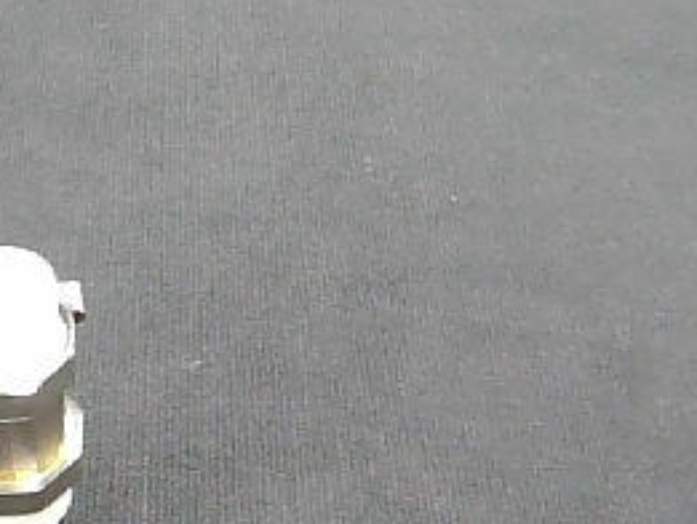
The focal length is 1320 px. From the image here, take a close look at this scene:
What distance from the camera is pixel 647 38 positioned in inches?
24.93

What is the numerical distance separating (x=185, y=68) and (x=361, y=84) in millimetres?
79

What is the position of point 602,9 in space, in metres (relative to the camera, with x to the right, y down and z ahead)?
(0.124, -0.123, 0.646)

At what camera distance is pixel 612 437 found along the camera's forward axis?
0.465 meters

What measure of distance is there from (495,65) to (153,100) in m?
0.160

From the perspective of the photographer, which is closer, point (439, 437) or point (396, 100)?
point (439, 437)

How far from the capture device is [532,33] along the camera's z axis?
62.6 centimetres

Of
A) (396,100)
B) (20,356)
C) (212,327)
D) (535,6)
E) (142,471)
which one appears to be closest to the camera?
(20,356)

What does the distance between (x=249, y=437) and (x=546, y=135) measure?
207 mm

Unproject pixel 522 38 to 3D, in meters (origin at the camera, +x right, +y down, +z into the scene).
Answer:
(0.082, -0.105, 0.622)

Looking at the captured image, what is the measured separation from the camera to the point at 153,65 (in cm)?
57.8

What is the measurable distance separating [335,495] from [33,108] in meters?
0.220

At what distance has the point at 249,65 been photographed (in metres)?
0.585

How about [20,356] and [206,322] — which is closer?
[20,356]

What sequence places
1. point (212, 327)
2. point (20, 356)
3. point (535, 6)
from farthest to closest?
point (535, 6) > point (212, 327) > point (20, 356)

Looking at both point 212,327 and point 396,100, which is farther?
point 396,100

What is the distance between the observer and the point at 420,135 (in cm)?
56.4

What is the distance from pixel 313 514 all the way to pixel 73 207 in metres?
0.160

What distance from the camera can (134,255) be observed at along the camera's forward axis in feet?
1.628

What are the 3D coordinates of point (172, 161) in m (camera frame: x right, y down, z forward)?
(-0.072, -0.040, 0.535)

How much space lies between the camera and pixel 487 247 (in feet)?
1.709

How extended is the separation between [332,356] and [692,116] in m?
0.222

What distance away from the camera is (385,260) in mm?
510
